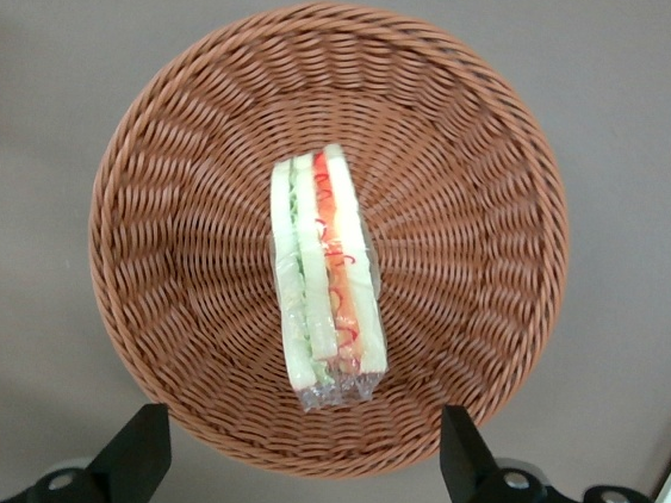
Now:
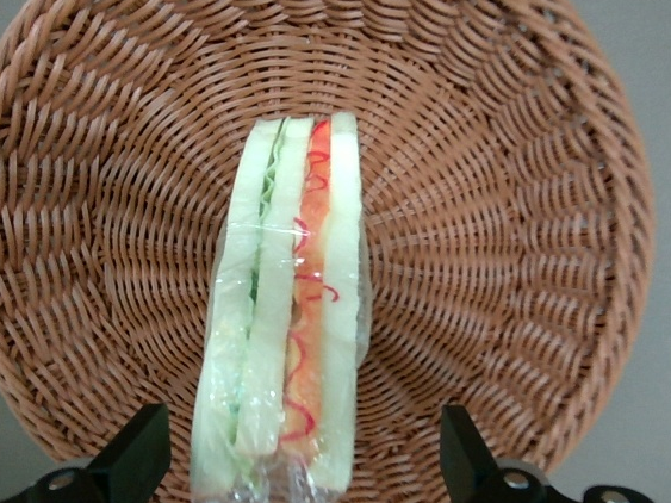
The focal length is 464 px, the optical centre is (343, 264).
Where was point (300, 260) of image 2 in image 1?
[325, 244]
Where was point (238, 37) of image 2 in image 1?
[249, 110]
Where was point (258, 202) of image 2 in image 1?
[289, 215]
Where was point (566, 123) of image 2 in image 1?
[481, 114]
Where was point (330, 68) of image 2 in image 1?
[316, 116]
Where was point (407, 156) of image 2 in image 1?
[381, 163]
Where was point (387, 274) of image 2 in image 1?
[389, 248]
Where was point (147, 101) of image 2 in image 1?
[195, 169]
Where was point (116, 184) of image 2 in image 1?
[185, 230]
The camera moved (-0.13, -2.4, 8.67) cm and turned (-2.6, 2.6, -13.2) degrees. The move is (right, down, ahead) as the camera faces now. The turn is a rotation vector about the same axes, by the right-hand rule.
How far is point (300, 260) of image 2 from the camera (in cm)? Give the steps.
Match in image 1: (325, 244)
Lens distortion: small
With the camera's turn undone = (325, 244) rotated by (2.6, -2.6, 13.2) degrees = (311, 217)
Parallax in y = 217 − 260 = -43 px
Pixels from centre = 217 − 264 = -47 px
Depth = (focal length × move down − pixels from centre × move ahead) ÷ parallax = (464 × (-2.4) − (-47) × 8.67) ÷ (-43) = (-1113.6 − (-407.49)) ÷ (-43) = -706.11 ÷ (-43) = 16.4 cm
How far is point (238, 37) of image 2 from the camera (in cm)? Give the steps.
Match in image 1: (249, 110)
Lens distortion: small
With the camera's turn undone = (249, 110) rotated by (2.6, -2.6, 13.2) degrees = (266, 65)
Parallax in x = 266 − 238 = 28 px
Pixels from centre = 266 − 343 = -77 px
Depth = (focal length × move right − pixels from centre × move ahead) ÷ parallax = (464 × (-0.13) − (-77) × 8.67) ÷ 28 = (-60.32 − (-667.59)) ÷ 28 = 607.27 ÷ 28 = 21.7 cm
